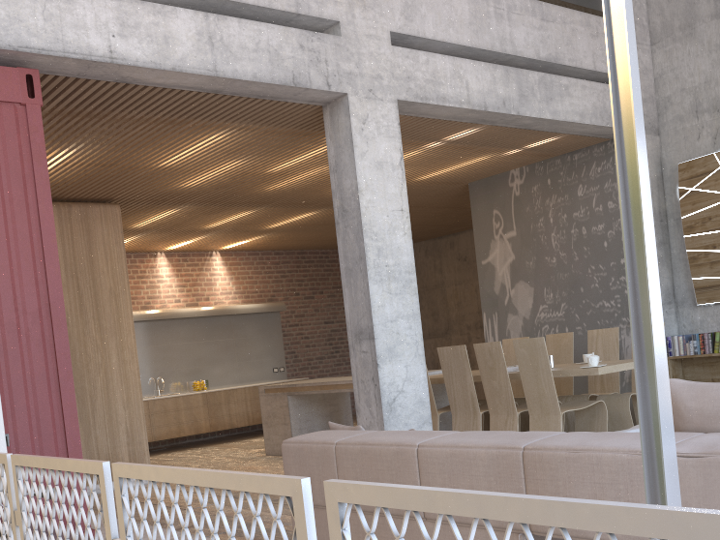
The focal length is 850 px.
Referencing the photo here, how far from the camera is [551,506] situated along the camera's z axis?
117 cm

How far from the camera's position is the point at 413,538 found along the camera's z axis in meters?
3.94

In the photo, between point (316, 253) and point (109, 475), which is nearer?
point (109, 475)

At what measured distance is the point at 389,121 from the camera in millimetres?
7127

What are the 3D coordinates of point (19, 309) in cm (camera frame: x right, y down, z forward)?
(-206, 23, 508)

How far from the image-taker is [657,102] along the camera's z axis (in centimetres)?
977

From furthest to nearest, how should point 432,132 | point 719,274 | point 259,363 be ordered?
point 259,363
point 719,274
point 432,132

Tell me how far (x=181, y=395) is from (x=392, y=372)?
7022 mm

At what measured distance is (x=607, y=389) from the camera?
8647 mm

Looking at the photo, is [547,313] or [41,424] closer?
[41,424]

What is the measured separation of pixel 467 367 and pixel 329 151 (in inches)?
94.3

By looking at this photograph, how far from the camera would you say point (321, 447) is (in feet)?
14.6

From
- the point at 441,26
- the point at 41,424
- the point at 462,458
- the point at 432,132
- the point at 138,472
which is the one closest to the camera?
the point at 138,472

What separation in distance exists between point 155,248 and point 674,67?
8115 millimetres

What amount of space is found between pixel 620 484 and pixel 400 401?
12.4 feet

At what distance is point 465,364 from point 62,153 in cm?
410

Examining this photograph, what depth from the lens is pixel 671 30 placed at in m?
9.66

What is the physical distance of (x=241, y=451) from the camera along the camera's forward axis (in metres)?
11.8

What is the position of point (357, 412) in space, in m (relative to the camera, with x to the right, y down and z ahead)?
(-0.02, 1.17, 6.88)

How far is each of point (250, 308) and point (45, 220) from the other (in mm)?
9389

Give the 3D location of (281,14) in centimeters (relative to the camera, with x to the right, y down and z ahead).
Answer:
(-60, -190, 664)

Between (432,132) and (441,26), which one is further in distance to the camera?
(432,132)

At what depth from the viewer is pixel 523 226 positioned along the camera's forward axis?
35.3ft
